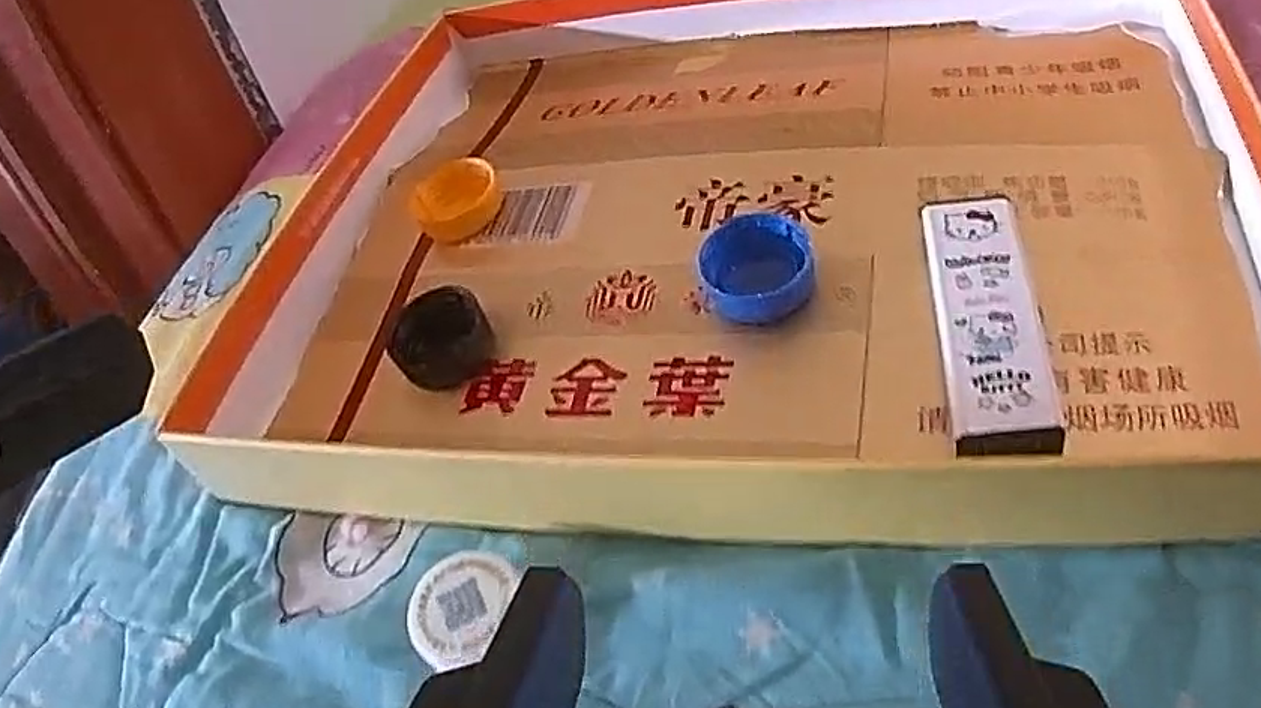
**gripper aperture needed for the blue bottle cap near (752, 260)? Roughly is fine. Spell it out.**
three centimetres

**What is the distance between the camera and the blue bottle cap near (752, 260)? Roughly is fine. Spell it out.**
twenty-six centimetres

